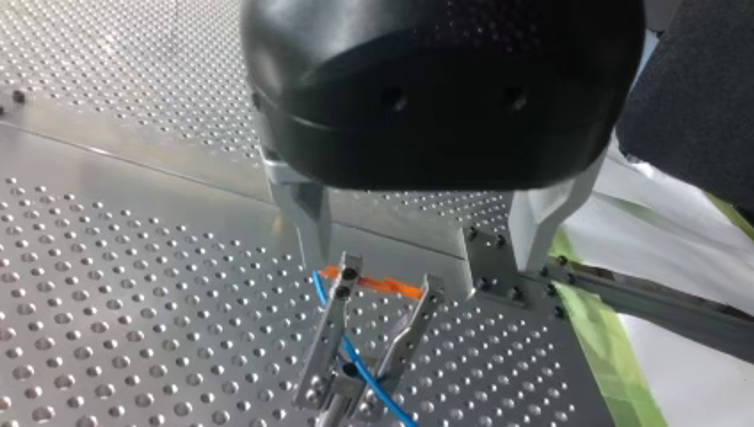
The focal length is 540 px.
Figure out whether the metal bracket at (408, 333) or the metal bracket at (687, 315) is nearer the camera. the metal bracket at (408, 333)
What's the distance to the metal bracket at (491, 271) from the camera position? 49.1 cm
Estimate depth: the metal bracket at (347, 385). 18.2 cm
